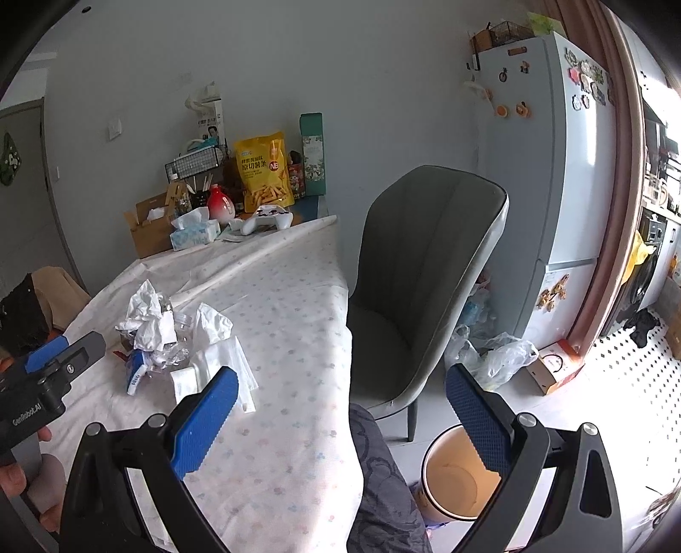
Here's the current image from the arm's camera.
depth at the bin at (451, 476):
542 mm
distance from the spot at pixel (279, 226) to the bin at (451, 476):
827 mm
the spot at pixel (172, 341) depth (from camera):
294 mm
